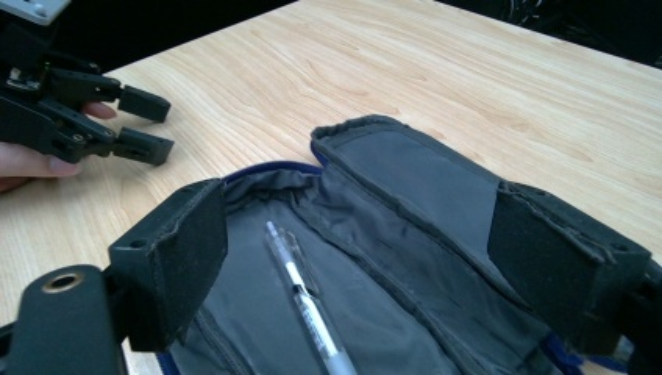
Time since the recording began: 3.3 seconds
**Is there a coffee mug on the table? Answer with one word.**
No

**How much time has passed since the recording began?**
3.3 seconds have passed since the recording began.

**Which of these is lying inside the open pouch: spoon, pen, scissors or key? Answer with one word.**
Pen

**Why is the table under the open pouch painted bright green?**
The table isn't green; it has a light wood-grain surface.

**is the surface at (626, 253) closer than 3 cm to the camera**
No

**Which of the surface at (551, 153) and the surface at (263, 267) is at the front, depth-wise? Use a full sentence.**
Comparing the surface at (551, 153) with the surface at (263, 267), the nearer to the camera is the surface at (263, 267).

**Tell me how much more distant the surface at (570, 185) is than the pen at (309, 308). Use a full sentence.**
The depth gap between the pen at (309, 308) and the farther surface at (570, 185) is 6.4 cm.

